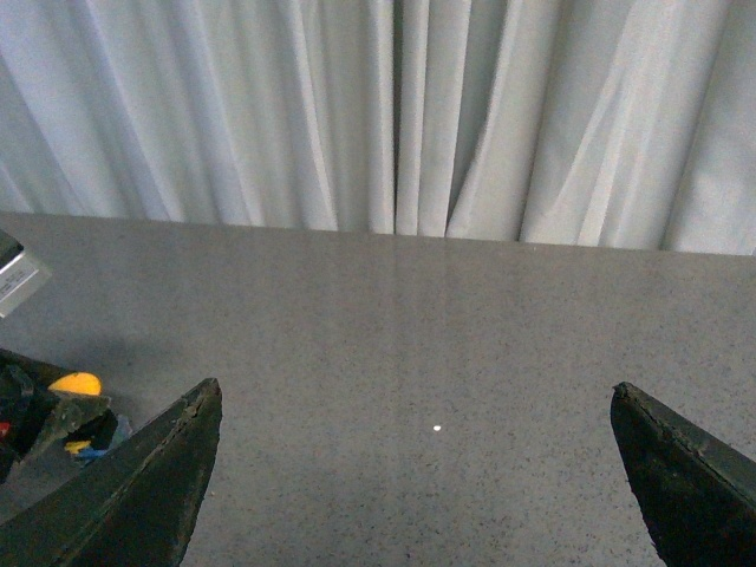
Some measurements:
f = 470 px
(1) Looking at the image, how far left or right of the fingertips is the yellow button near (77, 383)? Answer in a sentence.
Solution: In the left-right direction, the yellow button near (77, 383) is displaced from the claw by 228 mm left.
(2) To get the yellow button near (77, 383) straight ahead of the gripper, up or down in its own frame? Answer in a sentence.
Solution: To aim directly at the yellow button near (77, 383), the end effector must shift, in its own frame, down.
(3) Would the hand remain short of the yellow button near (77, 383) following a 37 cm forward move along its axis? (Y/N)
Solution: N
